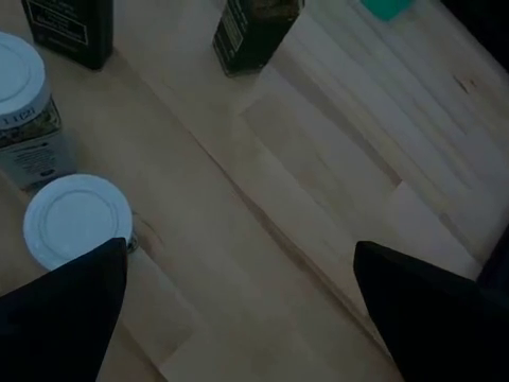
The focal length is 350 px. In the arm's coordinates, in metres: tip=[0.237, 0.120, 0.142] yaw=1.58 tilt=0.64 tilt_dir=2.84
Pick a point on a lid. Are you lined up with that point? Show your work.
Lid: at (79, 212)
Spot straight below the gripper: (180, 267)
Offset right in the image ≈ -0.059 m
Offset up in the image ≈ 0.019 m
Image right, in the arm's axes = (cos(yaw), sin(yaw)) = (cos(1.58), sin(1.58)) = (-0.009, 1.000)
Image up, in the arm's axes = (-sin(yaw), cos(yaw)) = (-1.000, -0.009)
Move = offset right × image right + offset up × image up = -0.059 × (-0.009, 1.000) + 0.019 × (-1.000, -0.009) = (-0.018, -0.059) m
New position = tip + move = (0.237, 0.120) + (-0.018, -0.059) = (0.219, 0.061) m
Distance to move = √((-0.018)² + (-0.059)²) = 0.062 m
Lined up (within 0.02 m)? 0.062 ≥ 0.02, so no
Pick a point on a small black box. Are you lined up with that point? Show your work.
Small black box: at (69, 22)
Spot straight below the gripper: (180, 267)
Offset right in the image ≈ -0.089 m
Offset up in the image ≈ 0.166 m
Image right, in the arm's axes = (cos(yaw), sin(yaw)) = (cos(1.58), sin(1.58)) = (-0.009, 1.000)
Image up, in the arm's axes = (-sin(yaw), cos(yaw)) = (-1.000, -0.009)
Move = offset right × image right + offset up × image up = -0.089 × (-0.009, 1.000) + 0.166 × (-1.000, -0.009) = (-0.165, -0.090) m
New position = tip + move = (0.237, 0.120) + (-0.165, -0.090) = (0.072, 0.030) m
Distance to move = √((-0.165)² + (-0.090)²) = 0.188 m
Lined up (within 0.02 m)? 0.188 ≥ 0.02, so no
